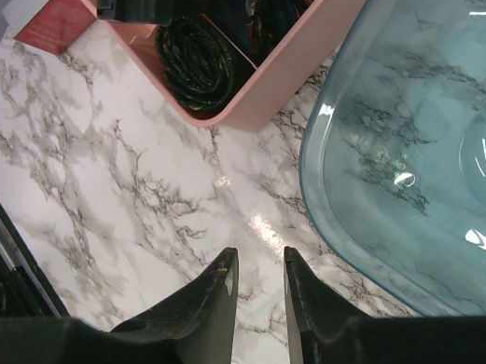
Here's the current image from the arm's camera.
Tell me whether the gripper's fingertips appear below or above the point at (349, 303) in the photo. Above
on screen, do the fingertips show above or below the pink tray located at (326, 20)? Below
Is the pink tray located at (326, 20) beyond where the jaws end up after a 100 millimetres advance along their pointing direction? Yes
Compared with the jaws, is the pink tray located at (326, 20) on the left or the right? Right
